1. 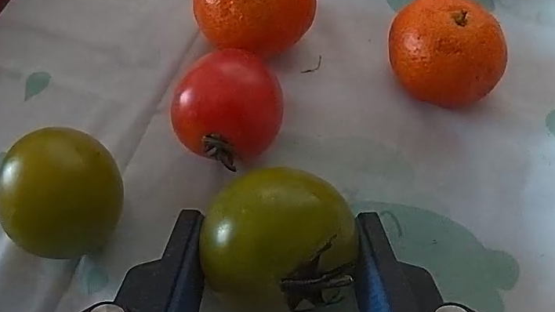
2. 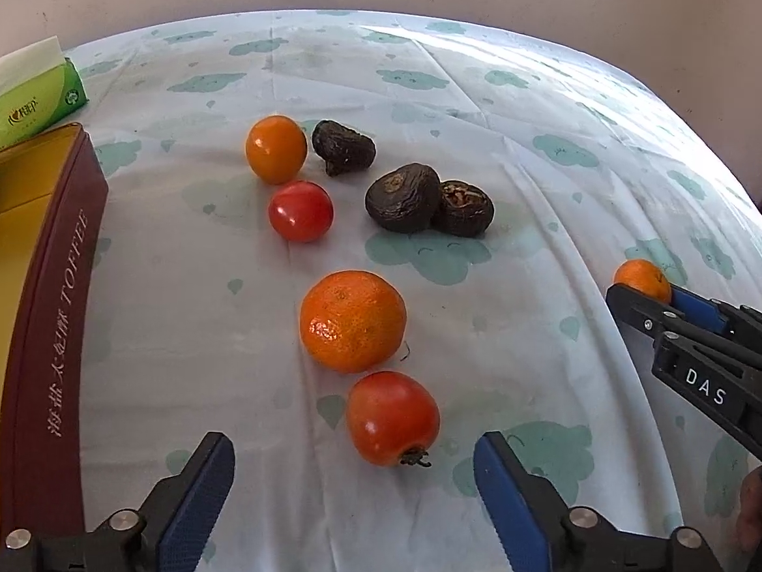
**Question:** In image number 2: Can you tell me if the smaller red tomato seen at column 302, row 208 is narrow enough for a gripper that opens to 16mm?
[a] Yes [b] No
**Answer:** [b]

